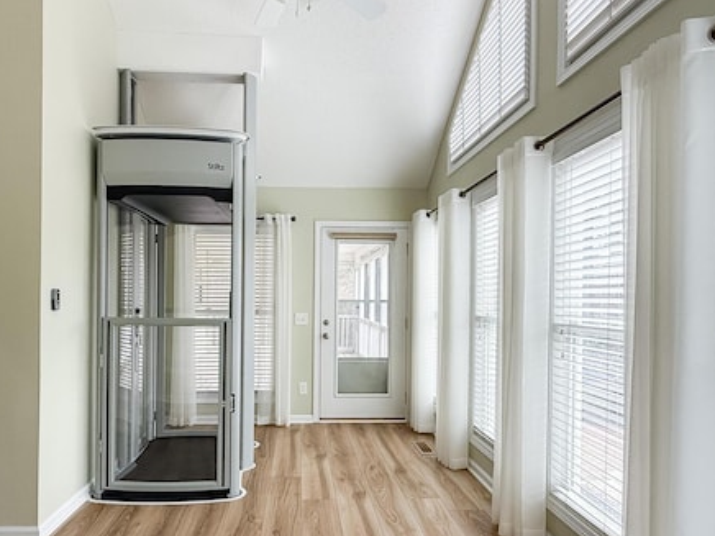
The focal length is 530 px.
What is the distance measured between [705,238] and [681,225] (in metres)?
0.07

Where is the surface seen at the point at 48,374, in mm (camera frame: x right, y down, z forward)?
(-1609, 555, 2590)

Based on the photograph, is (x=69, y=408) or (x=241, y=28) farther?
(x=241, y=28)

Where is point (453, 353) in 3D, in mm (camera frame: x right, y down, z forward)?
(691, 634, 3886)

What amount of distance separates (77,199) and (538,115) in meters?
2.60

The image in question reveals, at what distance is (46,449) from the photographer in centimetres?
256

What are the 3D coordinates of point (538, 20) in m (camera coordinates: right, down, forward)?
(0.95, -1.30, 2.96)

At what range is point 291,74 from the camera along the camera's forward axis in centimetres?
420

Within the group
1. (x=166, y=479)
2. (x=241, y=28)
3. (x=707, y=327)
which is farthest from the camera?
(x=241, y=28)

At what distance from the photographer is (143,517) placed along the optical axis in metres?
2.82

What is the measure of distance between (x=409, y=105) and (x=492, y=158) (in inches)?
49.7

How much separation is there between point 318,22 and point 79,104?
1753 mm

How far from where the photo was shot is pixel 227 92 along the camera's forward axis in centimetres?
410

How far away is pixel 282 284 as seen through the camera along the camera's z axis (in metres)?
5.05

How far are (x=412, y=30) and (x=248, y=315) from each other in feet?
7.72

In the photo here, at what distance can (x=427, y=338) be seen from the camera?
485cm

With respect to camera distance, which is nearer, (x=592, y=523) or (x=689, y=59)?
(x=689, y=59)

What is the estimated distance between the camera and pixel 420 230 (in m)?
5.01

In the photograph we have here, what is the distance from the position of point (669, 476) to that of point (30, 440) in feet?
8.96

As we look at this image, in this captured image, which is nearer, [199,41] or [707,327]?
[707,327]

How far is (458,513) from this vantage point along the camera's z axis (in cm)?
300

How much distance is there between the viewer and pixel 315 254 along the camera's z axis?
5258 millimetres

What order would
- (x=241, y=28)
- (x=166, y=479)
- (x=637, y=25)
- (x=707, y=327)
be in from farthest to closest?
1. (x=241, y=28)
2. (x=166, y=479)
3. (x=637, y=25)
4. (x=707, y=327)
